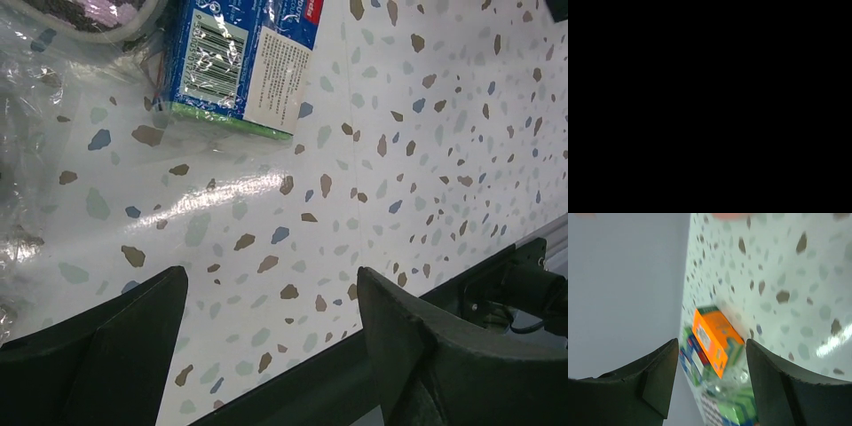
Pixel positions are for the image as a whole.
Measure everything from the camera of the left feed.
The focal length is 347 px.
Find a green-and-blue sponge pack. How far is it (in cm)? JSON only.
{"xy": [244, 62], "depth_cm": 17.9}
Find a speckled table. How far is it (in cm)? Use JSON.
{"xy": [426, 178], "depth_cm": 37.0}
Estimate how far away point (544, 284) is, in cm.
43.2
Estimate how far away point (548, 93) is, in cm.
45.3
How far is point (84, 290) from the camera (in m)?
0.225
